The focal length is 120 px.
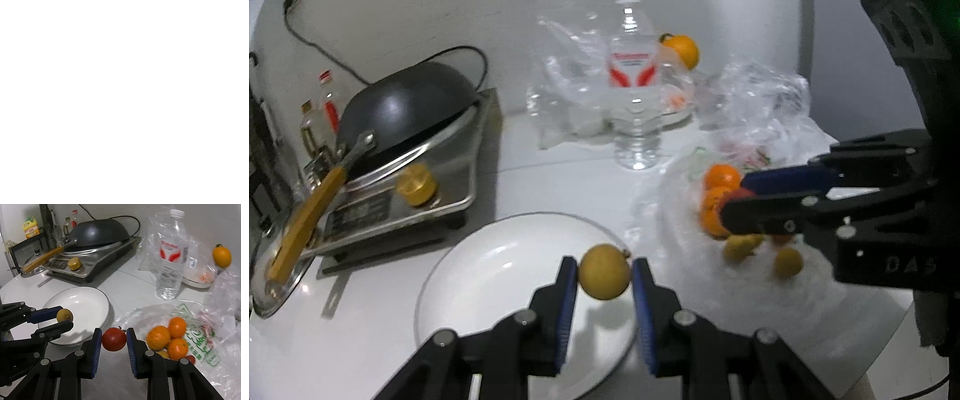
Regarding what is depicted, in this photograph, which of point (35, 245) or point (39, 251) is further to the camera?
point (35, 245)

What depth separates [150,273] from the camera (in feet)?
1.317

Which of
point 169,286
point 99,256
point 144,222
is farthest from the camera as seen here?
point 144,222

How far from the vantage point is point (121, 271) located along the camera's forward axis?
0.419 metres

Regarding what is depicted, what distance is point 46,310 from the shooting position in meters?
0.143

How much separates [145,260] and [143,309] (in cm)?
24.9

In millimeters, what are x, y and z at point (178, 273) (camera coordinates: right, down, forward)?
(136, -65, 239)

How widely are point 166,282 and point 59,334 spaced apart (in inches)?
9.93

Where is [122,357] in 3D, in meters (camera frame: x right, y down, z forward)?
(0.004, 0.099, 0.191)

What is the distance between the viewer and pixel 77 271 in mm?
305

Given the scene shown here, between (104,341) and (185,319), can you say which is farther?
(185,319)

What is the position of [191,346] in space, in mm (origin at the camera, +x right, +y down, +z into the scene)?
(147, 91, 193)

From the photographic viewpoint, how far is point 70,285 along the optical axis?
1.231 ft

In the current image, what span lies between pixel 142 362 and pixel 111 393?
12.9 centimetres

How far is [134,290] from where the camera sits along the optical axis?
1.102 feet

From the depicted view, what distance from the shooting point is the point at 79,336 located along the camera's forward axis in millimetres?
218

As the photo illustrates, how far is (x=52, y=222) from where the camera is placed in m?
0.722

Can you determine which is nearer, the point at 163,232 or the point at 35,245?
the point at 163,232

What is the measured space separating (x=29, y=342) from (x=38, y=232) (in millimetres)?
1097

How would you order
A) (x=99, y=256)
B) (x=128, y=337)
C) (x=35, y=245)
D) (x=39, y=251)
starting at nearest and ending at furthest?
(x=128, y=337) < (x=99, y=256) < (x=39, y=251) < (x=35, y=245)

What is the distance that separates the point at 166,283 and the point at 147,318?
4.26 inches

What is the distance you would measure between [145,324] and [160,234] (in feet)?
0.766

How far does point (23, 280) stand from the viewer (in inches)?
18.44
